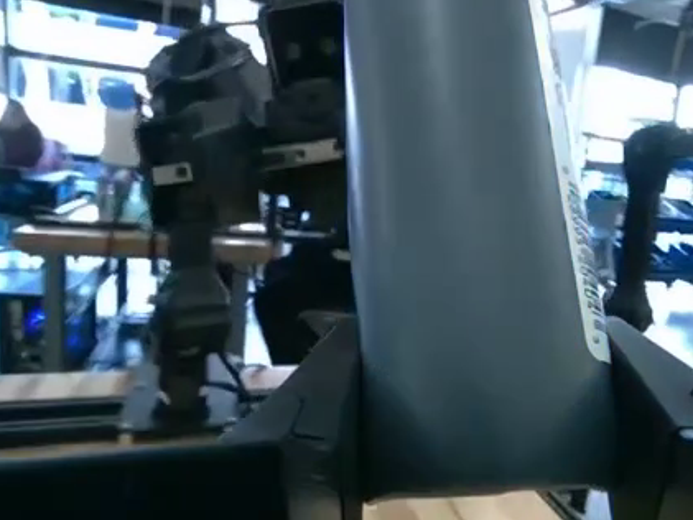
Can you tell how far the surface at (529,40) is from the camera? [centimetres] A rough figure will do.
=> The camera is 9 centimetres from the surface at (529,40).
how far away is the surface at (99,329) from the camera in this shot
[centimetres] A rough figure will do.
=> Its depth is about 269 centimetres.
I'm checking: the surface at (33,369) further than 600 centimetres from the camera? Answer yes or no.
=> No
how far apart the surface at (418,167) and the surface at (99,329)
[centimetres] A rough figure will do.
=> About 287 centimetres, straight-line.
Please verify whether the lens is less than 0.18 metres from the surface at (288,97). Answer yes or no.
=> No
